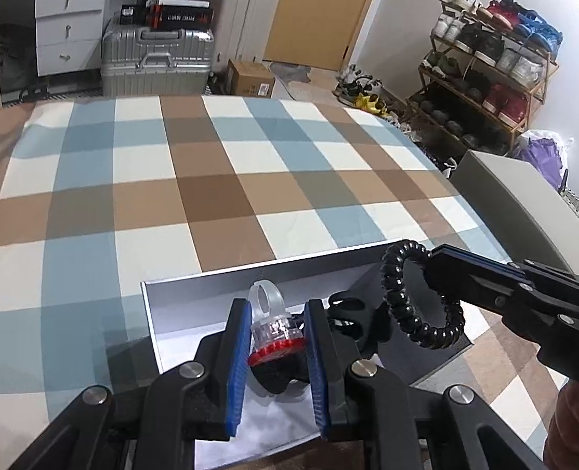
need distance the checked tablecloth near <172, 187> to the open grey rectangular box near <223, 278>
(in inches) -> 6.2 inches.
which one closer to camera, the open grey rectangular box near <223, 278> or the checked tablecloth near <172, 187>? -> The open grey rectangular box.
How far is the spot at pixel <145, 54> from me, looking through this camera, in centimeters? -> 103.5 centimeters.
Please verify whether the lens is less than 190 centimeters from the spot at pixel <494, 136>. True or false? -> True.
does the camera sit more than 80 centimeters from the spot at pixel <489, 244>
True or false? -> False.
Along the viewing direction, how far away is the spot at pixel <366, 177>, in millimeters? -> 398 millimeters.
